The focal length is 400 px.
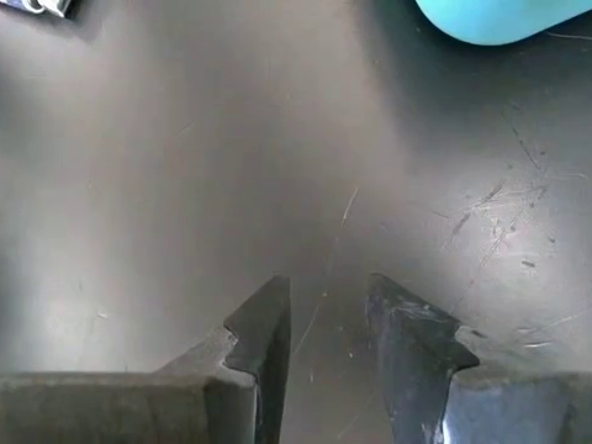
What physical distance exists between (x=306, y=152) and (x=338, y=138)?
1.5cm

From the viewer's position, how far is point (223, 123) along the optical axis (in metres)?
0.19

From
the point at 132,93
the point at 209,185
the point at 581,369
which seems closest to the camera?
the point at 581,369

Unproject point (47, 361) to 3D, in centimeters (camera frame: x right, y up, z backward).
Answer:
(-12.4, -7.0, -19.4)

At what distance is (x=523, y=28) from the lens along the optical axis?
14.5 centimetres

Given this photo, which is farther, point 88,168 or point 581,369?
point 88,168

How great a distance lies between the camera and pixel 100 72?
21.5 cm

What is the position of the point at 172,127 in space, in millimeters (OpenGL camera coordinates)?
(-61, 47, -197)

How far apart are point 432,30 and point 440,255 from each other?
96 mm

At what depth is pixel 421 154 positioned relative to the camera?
165mm

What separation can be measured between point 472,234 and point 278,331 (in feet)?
0.35

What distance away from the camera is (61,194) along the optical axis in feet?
0.68

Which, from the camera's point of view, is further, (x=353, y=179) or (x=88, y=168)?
(x=88, y=168)

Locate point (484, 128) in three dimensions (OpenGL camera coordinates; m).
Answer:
(0.074, 0.037, -0.161)

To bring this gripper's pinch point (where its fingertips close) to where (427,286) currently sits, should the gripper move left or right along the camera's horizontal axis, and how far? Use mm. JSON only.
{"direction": "right", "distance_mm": 43}

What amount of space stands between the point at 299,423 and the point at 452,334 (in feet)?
0.36

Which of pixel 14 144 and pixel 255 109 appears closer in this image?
pixel 255 109

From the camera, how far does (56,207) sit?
0.21 meters

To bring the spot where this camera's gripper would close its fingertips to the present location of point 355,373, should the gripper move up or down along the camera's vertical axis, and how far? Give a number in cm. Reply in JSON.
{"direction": "down", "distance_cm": 4.0}

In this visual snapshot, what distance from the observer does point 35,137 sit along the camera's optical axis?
0.22 meters

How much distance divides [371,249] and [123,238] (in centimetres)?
11.9

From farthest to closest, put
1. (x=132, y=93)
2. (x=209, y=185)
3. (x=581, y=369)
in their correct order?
(x=132, y=93) > (x=209, y=185) > (x=581, y=369)

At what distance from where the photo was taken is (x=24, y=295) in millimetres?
204

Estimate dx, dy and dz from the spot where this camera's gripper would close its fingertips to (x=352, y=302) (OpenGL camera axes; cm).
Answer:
(1.5, -1.3, -5.3)

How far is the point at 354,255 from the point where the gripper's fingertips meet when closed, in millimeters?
58

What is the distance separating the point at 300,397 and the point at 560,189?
0.418 feet

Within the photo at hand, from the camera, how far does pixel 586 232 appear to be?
0.15 meters
